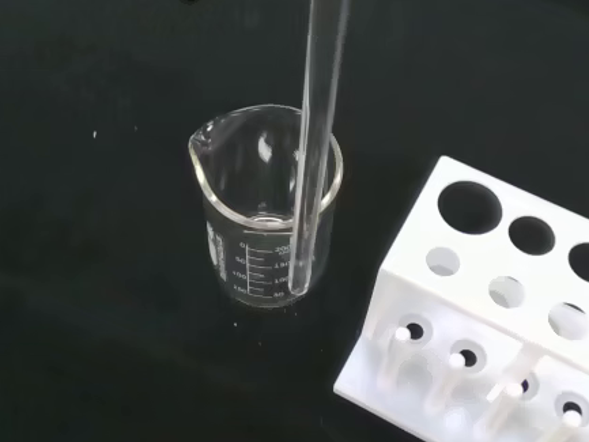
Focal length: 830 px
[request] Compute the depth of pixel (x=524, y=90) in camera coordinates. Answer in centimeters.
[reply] 53.1 cm.
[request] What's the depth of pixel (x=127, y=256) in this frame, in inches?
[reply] 18.2 in.
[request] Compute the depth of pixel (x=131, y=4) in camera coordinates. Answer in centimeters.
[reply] 55.6 cm.
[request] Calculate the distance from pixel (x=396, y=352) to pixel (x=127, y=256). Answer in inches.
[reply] 6.5 in.
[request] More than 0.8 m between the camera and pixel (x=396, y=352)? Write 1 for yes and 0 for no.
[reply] 0
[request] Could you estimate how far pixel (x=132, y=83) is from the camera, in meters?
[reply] 0.523 m.
